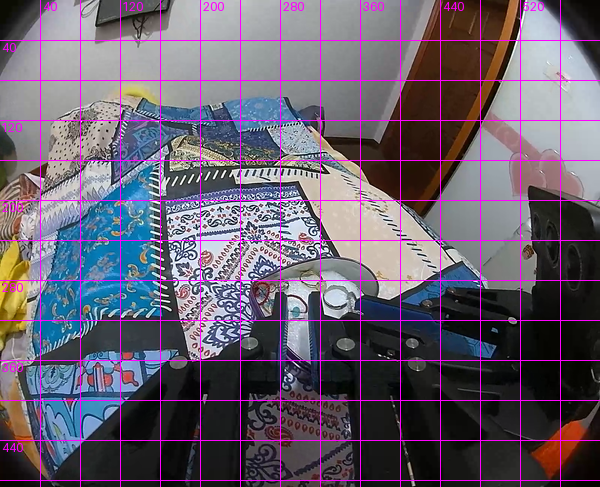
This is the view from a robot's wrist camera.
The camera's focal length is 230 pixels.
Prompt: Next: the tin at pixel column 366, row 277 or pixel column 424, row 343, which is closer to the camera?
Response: Pixel column 424, row 343.

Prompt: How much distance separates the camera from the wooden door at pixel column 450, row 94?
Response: Around 120 centimetres.

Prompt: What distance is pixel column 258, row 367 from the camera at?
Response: Around 7 centimetres.

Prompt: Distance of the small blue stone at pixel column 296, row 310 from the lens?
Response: Around 17 centimetres.

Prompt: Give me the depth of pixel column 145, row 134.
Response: Around 36 centimetres.

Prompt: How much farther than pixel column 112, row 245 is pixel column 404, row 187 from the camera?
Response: Around 167 centimetres.

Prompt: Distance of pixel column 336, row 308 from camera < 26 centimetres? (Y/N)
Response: Y.

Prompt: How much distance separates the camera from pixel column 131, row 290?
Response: Around 15 centimetres.

